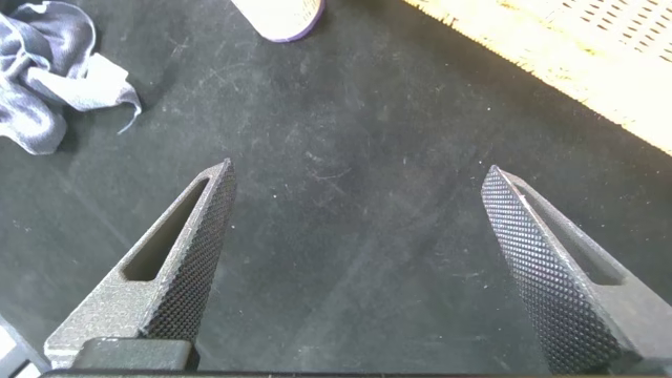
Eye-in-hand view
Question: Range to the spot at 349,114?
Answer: around 27.5 cm

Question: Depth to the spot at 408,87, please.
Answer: around 26.6 cm

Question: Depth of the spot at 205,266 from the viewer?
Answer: around 10.3 cm

